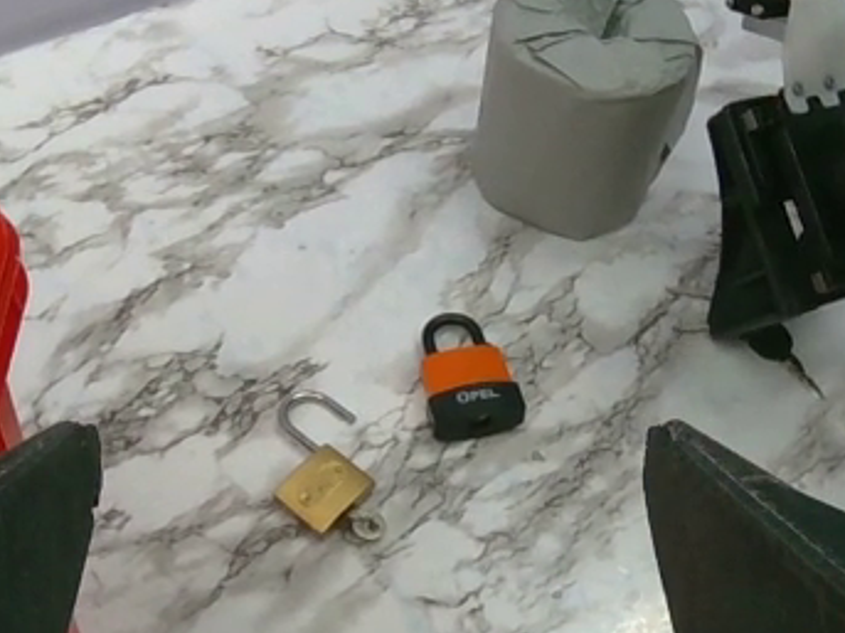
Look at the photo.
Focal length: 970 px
<question>Sorting detections by x descending, would the grey roll at (x=592, y=55) come before or after an object sitting exactly at the image centre?</question>
<answer>Before.</answer>
<question>If I stand where the camera is, which way do I move my hand to go from the orange padlock at (x=471, y=392) to the brass padlock at (x=323, y=491), left or right?</question>
<answer>Left.</answer>
<question>If claim one is that the grey roll at (x=592, y=55) is narrower than the orange padlock at (x=471, y=392) and claim two is that the grey roll at (x=592, y=55) is wider than the orange padlock at (x=471, y=392), which is accurate, claim one or claim two?</question>
<answer>Claim two.</answer>
<question>If x-coordinates increased from the right edge toward the left edge, would the grey roll at (x=592, y=55) have a lower x-coordinate than the brass padlock at (x=323, y=491)?</question>
<answer>Yes.</answer>
<question>Suppose the grey roll at (x=592, y=55) and the orange padlock at (x=471, y=392) traded containers that were each made to measure. Which would end up with spare room, the orange padlock at (x=471, y=392) or the grey roll at (x=592, y=55)?</question>
<answer>The orange padlock.</answer>
